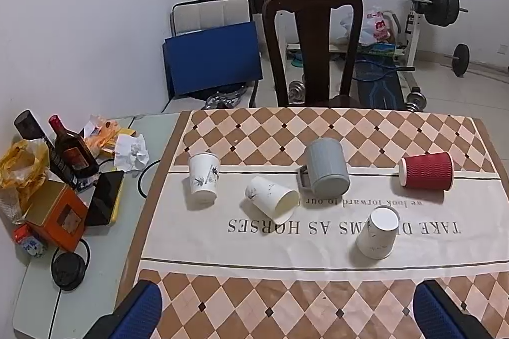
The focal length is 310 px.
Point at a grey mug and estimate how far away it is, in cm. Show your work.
Location: (326, 166)
Edges: (323, 138), (323, 197)
Size in pixels = 197 − 138 = 59 px
Actual size ≈ 12.4 cm
Distance from the camera = focal length × actual size / size in pixels = 310 × 12.4 / 59 = 65.2 cm
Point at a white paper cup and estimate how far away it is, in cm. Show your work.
Location: (204, 181)
Edges: (201, 205), (204, 152)
Size in pixels = √((204 − 201)² + (205 − 152)²) = 53 px
Actual size ≈ 11.6 cm
Distance from the camera = focal length × actual size / size in pixels = 310 × 11.6 / 53 = 67.8 cm
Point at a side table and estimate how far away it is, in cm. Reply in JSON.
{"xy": [94, 263], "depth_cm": 57.6}
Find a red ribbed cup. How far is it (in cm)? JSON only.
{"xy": [427, 171], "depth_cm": 60.9}
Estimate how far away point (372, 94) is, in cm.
183.4
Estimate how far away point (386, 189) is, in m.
0.66
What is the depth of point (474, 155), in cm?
72.2
